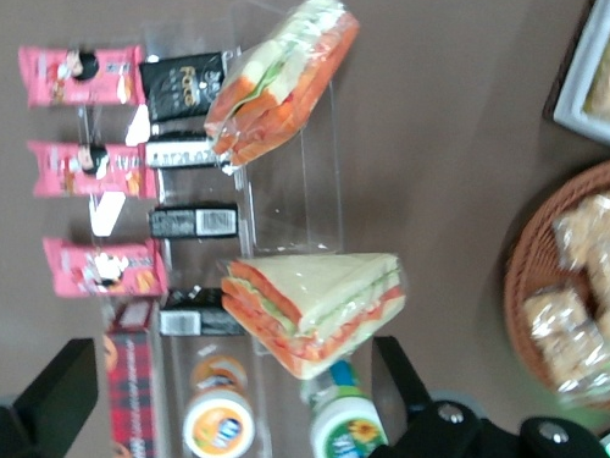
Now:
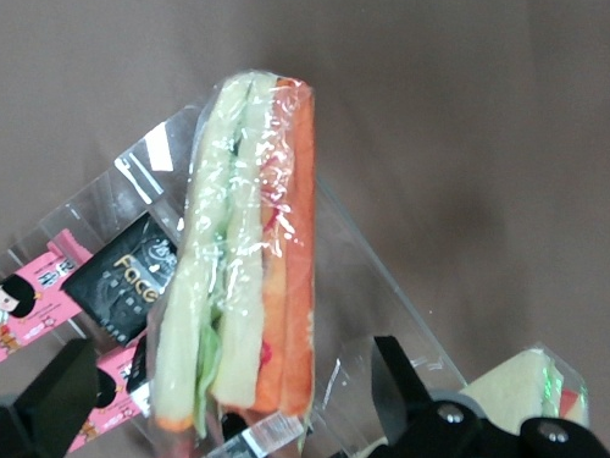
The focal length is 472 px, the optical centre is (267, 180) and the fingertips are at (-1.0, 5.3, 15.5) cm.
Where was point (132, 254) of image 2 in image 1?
[195, 69]
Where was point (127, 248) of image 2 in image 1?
[194, 63]
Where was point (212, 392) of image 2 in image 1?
[268, 87]
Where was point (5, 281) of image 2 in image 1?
[83, 52]
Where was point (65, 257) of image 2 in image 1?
[132, 59]
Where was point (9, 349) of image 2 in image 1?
[54, 100]
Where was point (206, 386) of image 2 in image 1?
[266, 83]
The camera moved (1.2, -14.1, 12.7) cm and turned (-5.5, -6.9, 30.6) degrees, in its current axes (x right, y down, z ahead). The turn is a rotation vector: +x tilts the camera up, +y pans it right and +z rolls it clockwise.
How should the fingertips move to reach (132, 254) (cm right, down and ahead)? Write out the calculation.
In image 1: (195, 69)
Lens distortion: small
Without the rotation = (195, 69) rotated by (5.5, 6.9, -30.6) degrees = (190, 63)
Parallax in y = 63 - 254 = -191 px
Pixels from centre = 63 - 180 = -117 px
Depth = (focal length * move down - pixels from centre * move ahead) / parallax = (472 * (-14.1) - (-117) * 12.7) / (-191) = (-6655.2 - (-1485.9)) / (-191) = -5169.3 / (-191) = 27.1 cm
Right of the camera = (x - centre x) * depth / focal length = (132 - 267) * 27.1 / 472 = -7.8 cm
Down from the camera = (y - centre y) * depth / focal length = (254 - 180) * 27.1 / 472 = 4.2 cm
Offset = (right, down, depth) - fingertips = (-7.8, 4.2, 27.1) - (-1.0, 5.3, 15.5) = (-6.8, -1.1, 11.6) cm
Between the fingers? no
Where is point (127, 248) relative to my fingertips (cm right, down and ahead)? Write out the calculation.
In image 1: (194, 63)
Lens distortion: small
Without the rotation = (194, 63) rotated by (5.5, 6.9, -30.6) degrees = (186, 58)
Parallax in y = 58 - 248 = -190 px
Pixels from centre = 58 - 180 = -122 px
Depth = (focal length * move down - pixels from centre * move ahead) / parallax = (472 * (-14.1) - (-122) * 12.7) / (-190) = (-6655.2 - (-1549.4)) / (-190) = -5105.8 / (-190) = 26.9 cm
Right of the camera = (x - centre x) * depth / focal length = (127 - 267) * 26.9 / 472 = -8.0 cm
Down from the camera = (y - centre y) * depth / focal length = (248 - 180) * 26.9 / 472 = 3.9 cm
Offset = (right, down, depth) - fingertips = (-8.0, 3.9, 26.9) - (-1.0, 5.3, 15.5) = (-7.0, -1.4, 11.4) cm
Between the fingers? no
